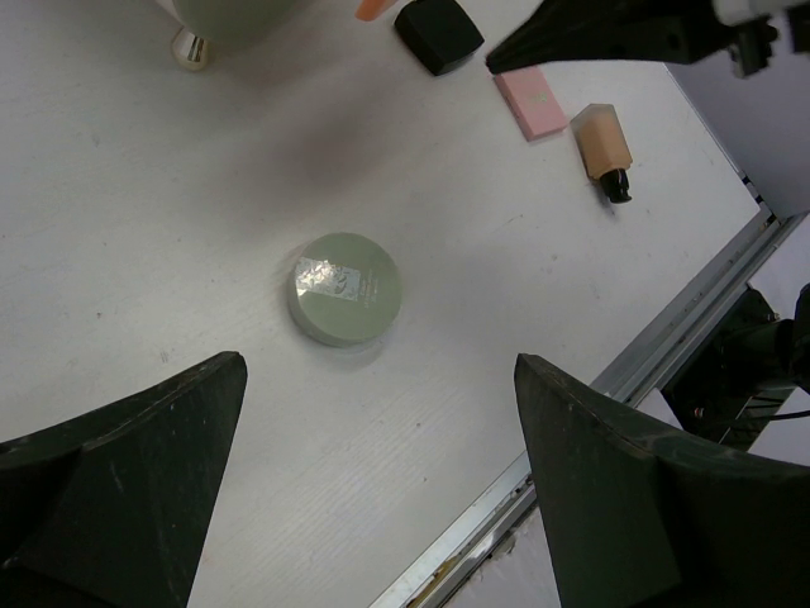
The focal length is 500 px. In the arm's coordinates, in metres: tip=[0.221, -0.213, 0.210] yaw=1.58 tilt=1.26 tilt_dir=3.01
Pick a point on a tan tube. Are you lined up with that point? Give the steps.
Tan tube: at (605, 151)
Where the gripper would land, going straight down: (267, 428)
Error right in the image ≈ 0.289 m
Error up in the image ≈ 0.269 m
Image right, in the arm's axes = (cos(yaw), sin(yaw)) = (cos(1.58), sin(1.58)) = (-0.009, 1.000)
Image up, in the arm's axes = (-sin(yaw), cos(yaw)) = (-1.000, -0.009)
Move = error right * image right + error up * image up = 0.289 * (-0.009, 1.000) + 0.269 * (-1.000, -0.009) = (-0.272, 0.287) m
Goal = tip + move = (0.221, -0.213) + (-0.272, 0.287) = (-0.051, 0.074) m
Length of the move = sqrt((-0.272)^2 + 0.287^2) = 0.395 m
Lined up (within 0.02 m)? 0.395 >= 0.02, so no
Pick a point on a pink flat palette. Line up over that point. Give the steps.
Pink flat palette: at (532, 101)
Where the gripper would land, going straight down: (267, 428)
Error right in the image ≈ 0.219 m
Error up in the image ≈ 0.316 m
Image right, in the arm's axes = (cos(yaw), sin(yaw)) = (cos(1.58), sin(1.58)) = (-0.009, 1.000)
Image up, in the arm's axes = (-sin(yaw), cos(yaw)) = (-1.000, -0.009)
Move = error right * image right + error up * image up = 0.219 * (-0.009, 1.000) + 0.316 * (-1.000, -0.009) = (-0.318, 0.216) m
Goal = tip + move = (0.221, -0.213) + (-0.318, 0.216) = (-0.097, 0.003) m
Length of the move = sqrt((-0.318)^2 + 0.216^2) = 0.384 m
Lined up before moving (within 0.02 m)? 0.384 >= 0.02, so no
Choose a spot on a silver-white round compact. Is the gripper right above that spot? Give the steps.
Silver-white round compact: at (344, 288)
Where the gripper would land, going straight down: (267, 428)
Error right in the image ≈ 0.038 m
Error up in the image ≈ 0.091 m
Image right, in the arm's axes = (cos(yaw), sin(yaw)) = (cos(1.58), sin(1.58)) = (-0.009, 1.000)
Image up, in the arm's axes = (-sin(yaw), cos(yaw)) = (-1.000, -0.009)
Move = error right * image right + error up * image up = 0.038 * (-0.009, 1.000) + 0.091 * (-1.000, -0.009) = (-0.091, 0.037) m
Goal = tip + move = (0.221, -0.213) + (-0.091, 0.037) = (0.130, -0.176) m
Length of the move = sqrt((-0.091)^2 + 0.037^2) = 0.098 m
Lined up (within 0.02 m)? 0.098 >= 0.02, so no
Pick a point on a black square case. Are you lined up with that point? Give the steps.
Black square case: at (438, 33)
Where the gripper would land, going straight down: (267, 428)
Error right in the image ≈ 0.112 m
Error up in the image ≈ 0.346 m
Image right, in the arm's axes = (cos(yaw), sin(yaw)) = (cos(1.58), sin(1.58)) = (-0.009, 1.000)
Image up, in the arm's axes = (-sin(yaw), cos(yaw)) = (-1.000, -0.009)
Move = error right * image right + error up * image up = 0.112 * (-0.009, 1.000) + 0.346 * (-1.000, -0.009) = (-0.347, 0.109) m
Goal = tip + move = (0.221, -0.213) + (-0.347, 0.109) = (-0.126, -0.104) m
Length of the move = sqrt((-0.347)^2 + 0.109^2) = 0.364 m
Lined up (within 0.02 m)? 0.364 >= 0.02, so no
